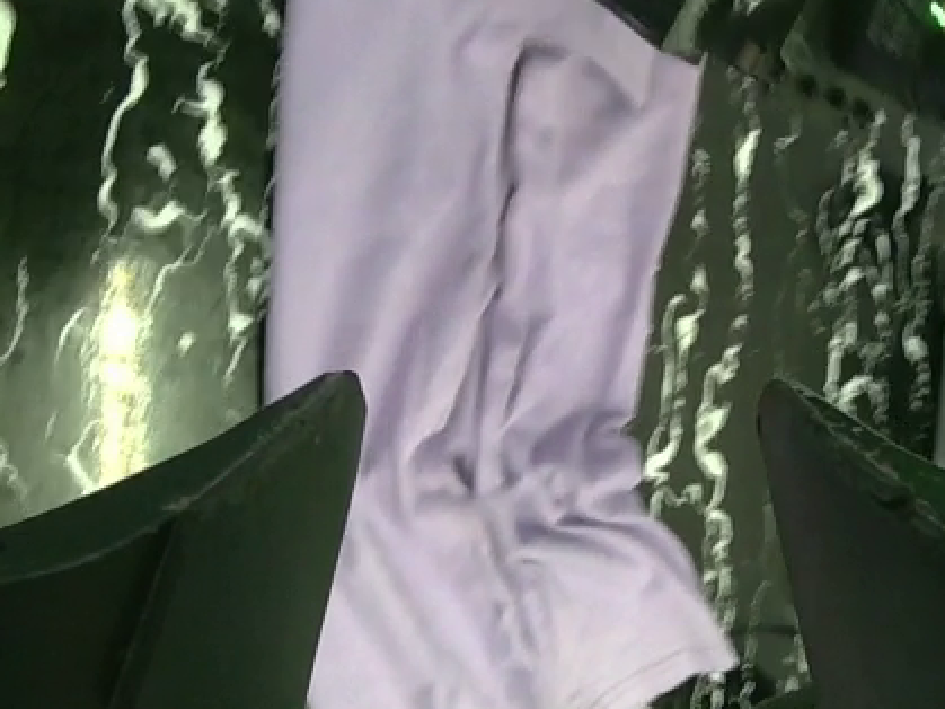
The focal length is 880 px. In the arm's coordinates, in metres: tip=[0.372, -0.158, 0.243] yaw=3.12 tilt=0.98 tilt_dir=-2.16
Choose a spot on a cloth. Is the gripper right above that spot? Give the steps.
Cloth: pixel (486, 136)
Going straight down, the gripper lands at: (177, 295)
Gap right in the picture ≈ 0.131 m
Gap up in the picture ≈ 0.066 m
Picture right, in the arm's axes = (cos(yaw), sin(yaw)) = (cos(3.12), sin(3.12)) = (-1.000, 0.022)
Picture up, in the arm's axes = (-sin(yaw), cos(yaw)) = (-0.022, -1.000)
Move = gap right × picture right + gap up × picture up = 0.131 × (-1.000, 0.022) + 0.066 × (-0.022, -1.000) = (-0.132, -0.063) m
Goal = tip + move = (0.372, -0.158) + (-0.132, -0.063) = (0.240, -0.221) m
Length of the move = √((-0.132)² + (-0.063)²) = 0.146 m
Lined up (within 0.02 m)? 0.146 ≥ 0.02, so no
